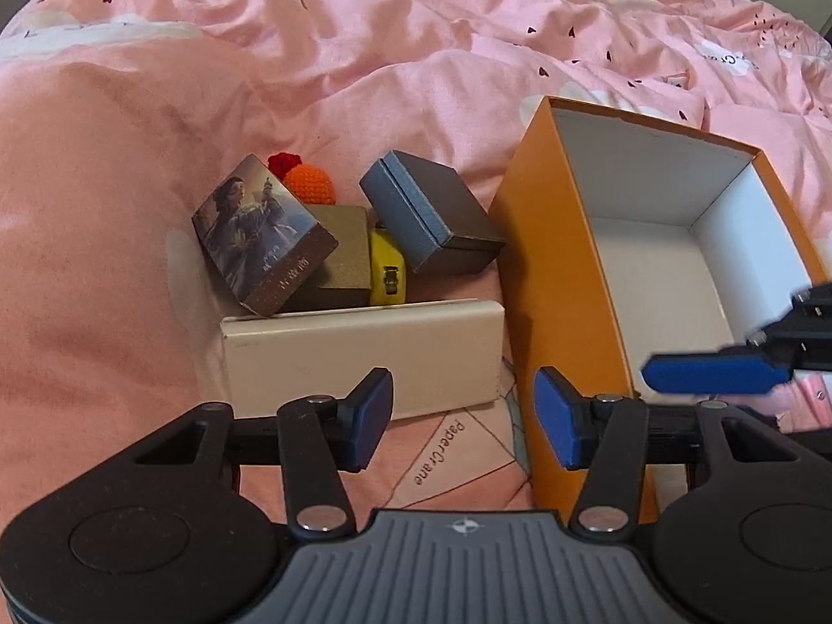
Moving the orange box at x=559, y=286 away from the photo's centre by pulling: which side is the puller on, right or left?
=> right
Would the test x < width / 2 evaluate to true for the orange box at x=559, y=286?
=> no
